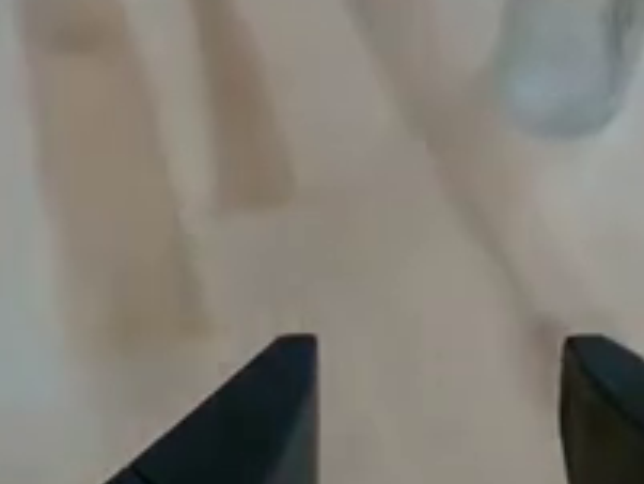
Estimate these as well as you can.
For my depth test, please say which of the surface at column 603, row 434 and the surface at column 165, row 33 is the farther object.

The surface at column 165, row 33 is further away.

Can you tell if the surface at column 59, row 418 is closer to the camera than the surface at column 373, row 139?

Yes.

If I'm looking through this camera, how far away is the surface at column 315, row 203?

0.364 metres or so.

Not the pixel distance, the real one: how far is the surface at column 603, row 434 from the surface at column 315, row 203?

About 0.277 metres apart.

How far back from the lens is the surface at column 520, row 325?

I'd say 0.338 metres.

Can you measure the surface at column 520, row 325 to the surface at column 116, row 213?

They're about 0.139 metres apart.

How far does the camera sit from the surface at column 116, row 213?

About 0.353 metres from the camera.

